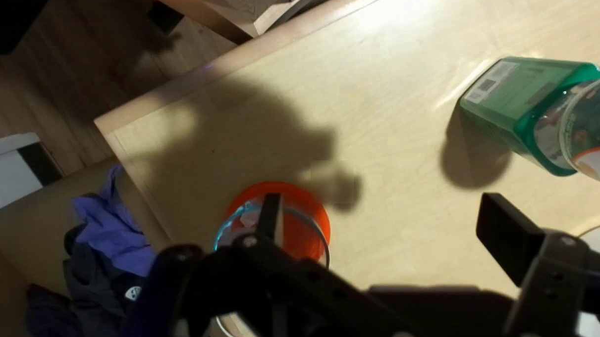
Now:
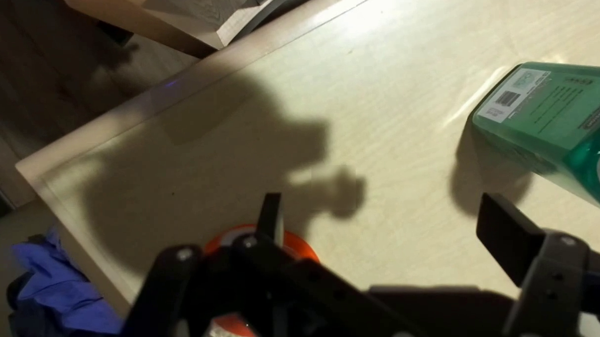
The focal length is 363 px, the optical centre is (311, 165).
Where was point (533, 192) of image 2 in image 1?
[512, 169]
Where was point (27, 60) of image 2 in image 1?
[84, 44]
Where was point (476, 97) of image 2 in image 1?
[465, 84]
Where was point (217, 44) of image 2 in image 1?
[253, 33]
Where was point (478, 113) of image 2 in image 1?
[464, 97]
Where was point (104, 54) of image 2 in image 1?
[151, 41]
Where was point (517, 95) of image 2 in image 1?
[493, 82]
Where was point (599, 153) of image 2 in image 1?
[535, 121]
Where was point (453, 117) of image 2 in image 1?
[445, 99]
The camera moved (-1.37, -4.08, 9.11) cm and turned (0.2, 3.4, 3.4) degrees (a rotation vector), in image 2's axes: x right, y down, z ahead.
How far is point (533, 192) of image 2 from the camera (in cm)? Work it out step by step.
Same point in image 1: (512, 169)
Lens distortion: small
With the camera's turn undone = (512, 169) rotated by (-0.2, -3.4, -3.4) degrees = (485, 159)
Parallax in x = 485 - 533 = -48 px
Pixels from centre = 485 - 311 = 174 px
Depth = (focal length * move right - pixels from centre * move ahead) / parallax = (363 * (-1.37) - 174 * 9.11) / (-48) = (-497.31 - 1585.14) / (-48) = -2082.45 / (-48) = 43.4 cm
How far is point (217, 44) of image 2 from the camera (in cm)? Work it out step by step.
Same point in image 1: (253, 33)
Lens distortion: small
With the camera's turn undone = (253, 33) rotated by (-0.2, -3.4, -3.4) degrees = (223, 37)
Parallax in y = 37 - 44 = -7 px, too small to triangulate
Depth: about 46.1 cm
